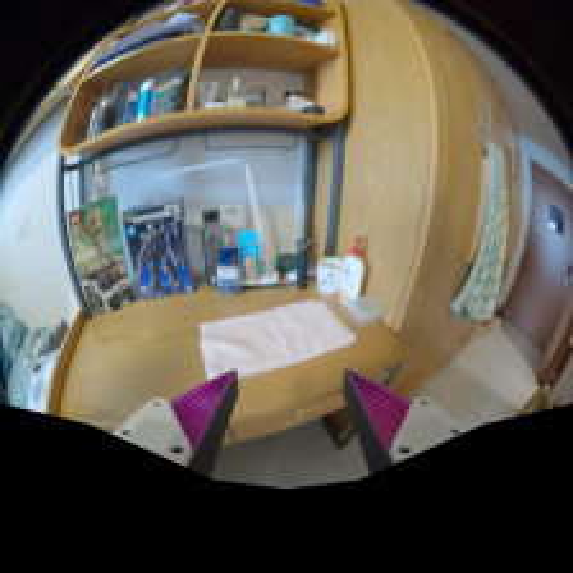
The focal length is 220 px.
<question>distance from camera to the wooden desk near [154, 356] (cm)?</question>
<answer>44.8 cm</answer>
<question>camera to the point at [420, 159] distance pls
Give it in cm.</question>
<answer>35.3 cm</answer>
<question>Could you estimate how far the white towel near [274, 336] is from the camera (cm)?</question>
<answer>53.3 cm</answer>
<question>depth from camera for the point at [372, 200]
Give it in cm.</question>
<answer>54.1 cm</answer>
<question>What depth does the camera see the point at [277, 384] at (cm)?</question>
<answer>41.6 cm</answer>
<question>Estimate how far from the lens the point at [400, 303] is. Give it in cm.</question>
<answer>52.0 cm</answer>
